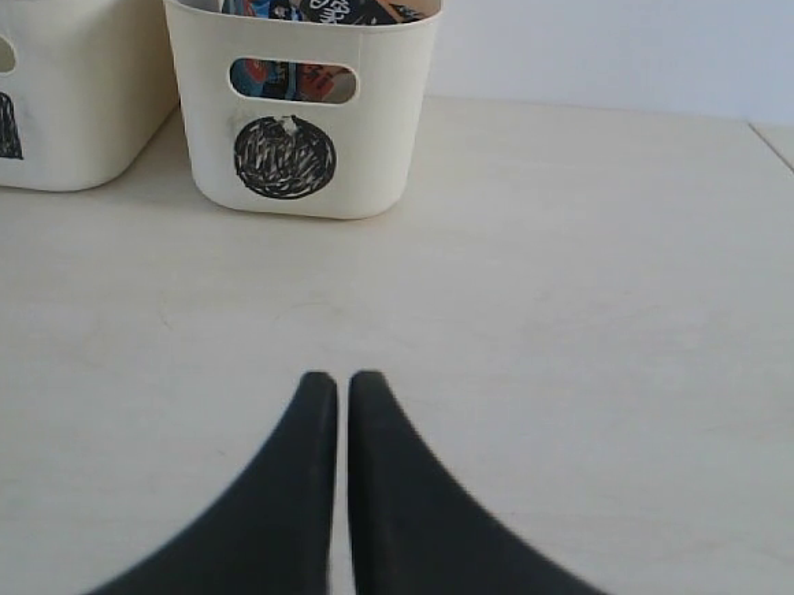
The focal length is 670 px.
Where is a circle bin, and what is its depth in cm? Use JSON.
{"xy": [357, 142], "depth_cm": 43.2}
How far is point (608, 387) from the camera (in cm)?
36.4
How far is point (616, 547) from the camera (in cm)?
29.0
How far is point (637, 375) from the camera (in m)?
0.373
